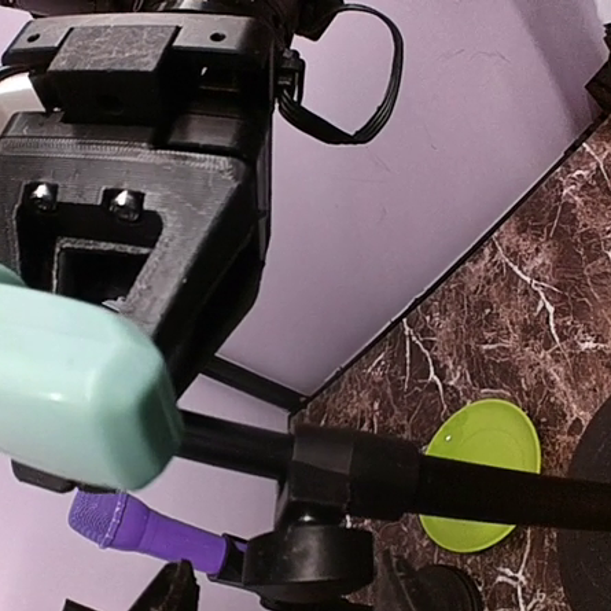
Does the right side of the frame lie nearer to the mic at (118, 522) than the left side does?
no
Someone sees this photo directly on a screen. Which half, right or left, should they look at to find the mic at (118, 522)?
left
